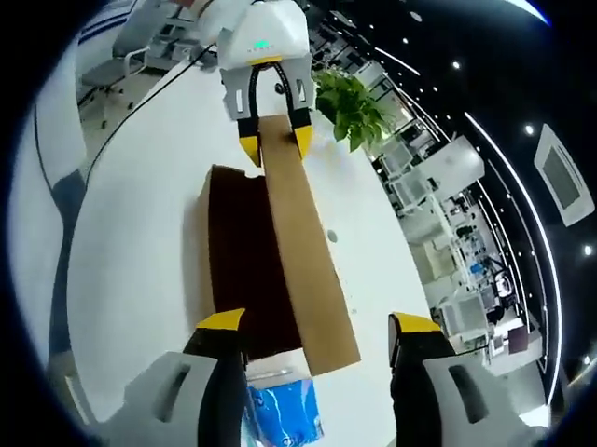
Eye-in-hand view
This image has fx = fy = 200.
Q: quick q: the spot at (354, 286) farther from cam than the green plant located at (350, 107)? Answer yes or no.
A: No
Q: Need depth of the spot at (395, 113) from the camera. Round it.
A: About 17 ft
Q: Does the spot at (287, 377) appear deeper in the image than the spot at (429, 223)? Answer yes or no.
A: No
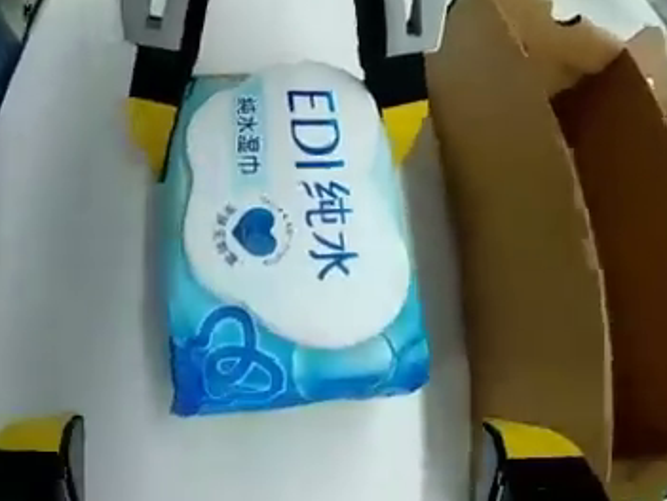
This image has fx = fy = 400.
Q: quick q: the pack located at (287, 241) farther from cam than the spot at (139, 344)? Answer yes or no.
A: No
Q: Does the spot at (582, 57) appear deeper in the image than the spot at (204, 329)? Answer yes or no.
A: Yes
